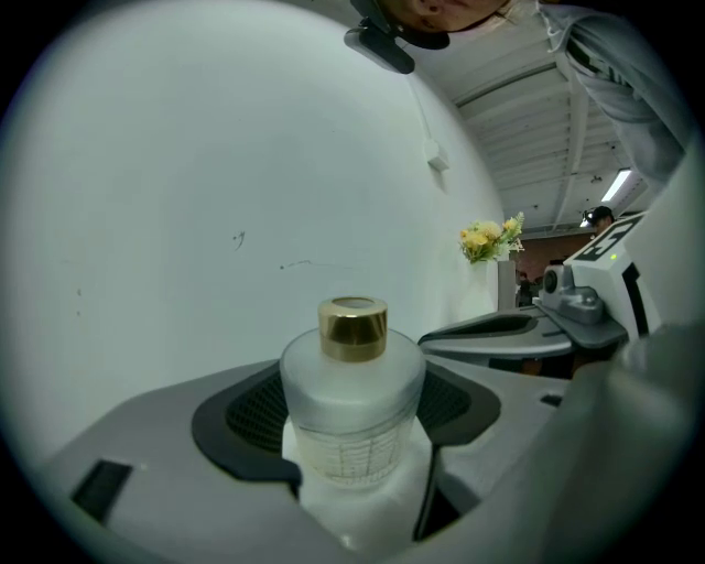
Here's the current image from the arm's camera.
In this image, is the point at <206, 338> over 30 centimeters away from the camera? No
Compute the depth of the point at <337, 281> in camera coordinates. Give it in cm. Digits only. 24.7
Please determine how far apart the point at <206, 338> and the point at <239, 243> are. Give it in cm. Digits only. 11.7
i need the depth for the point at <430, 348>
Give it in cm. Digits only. 11.4
